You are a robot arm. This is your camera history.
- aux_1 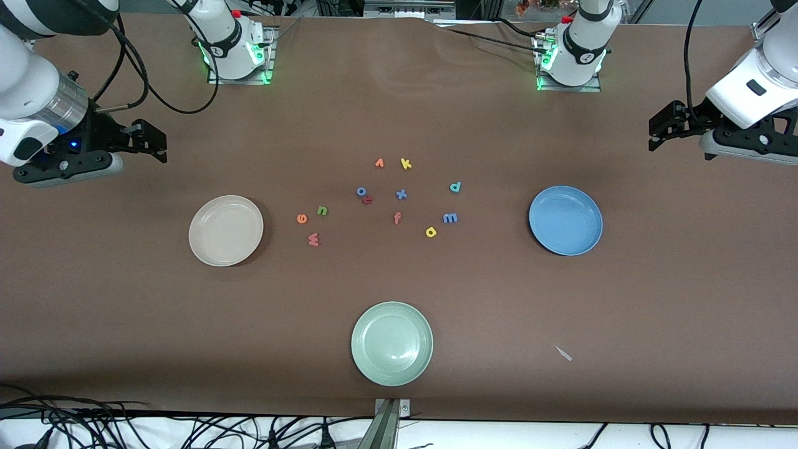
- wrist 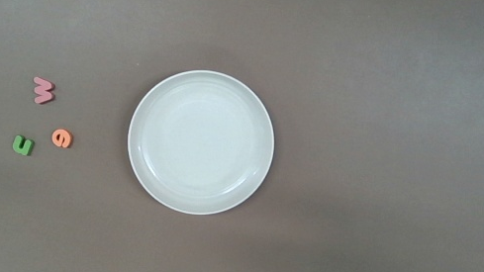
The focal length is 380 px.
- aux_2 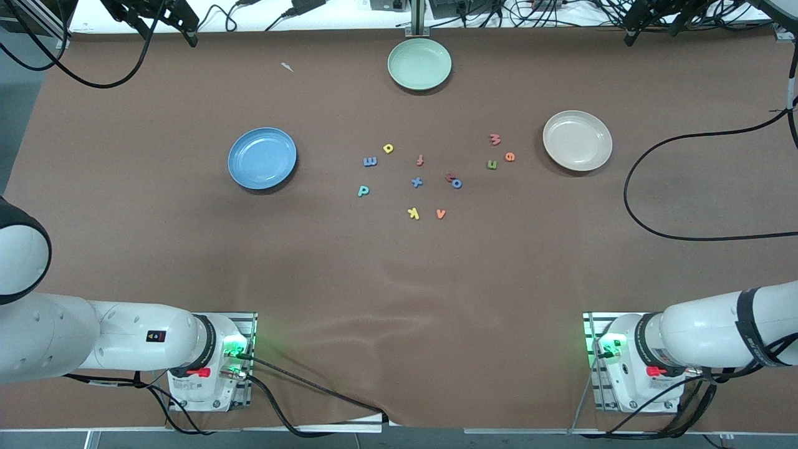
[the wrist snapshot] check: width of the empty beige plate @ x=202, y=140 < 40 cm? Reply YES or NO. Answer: YES.
